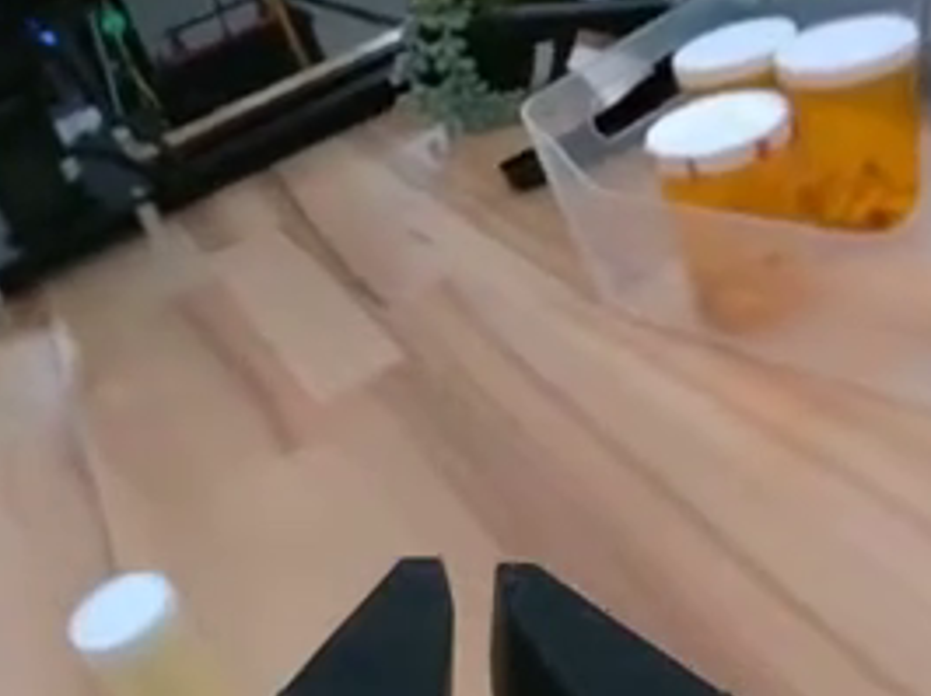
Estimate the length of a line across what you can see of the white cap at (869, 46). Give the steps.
Real size ≈ 4.8 cm
Edges: (777, 69), (920, 34)
Size in pixels = √((920 − 777)² + (69 − 34)²) = 147 px
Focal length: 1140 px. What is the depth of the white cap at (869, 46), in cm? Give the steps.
Depth = focal length × real size ÷ size in pixels = 1140 × 4.8 ÷ 147 = 37.2 cm
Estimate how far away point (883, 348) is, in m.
0.337
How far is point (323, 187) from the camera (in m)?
0.681
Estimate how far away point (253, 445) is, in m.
0.453
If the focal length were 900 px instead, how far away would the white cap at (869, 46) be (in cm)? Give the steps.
Depth = focal length × real size ÷ size in pixels = 900 × 4.8 ÷ 147 = 29.4 cm
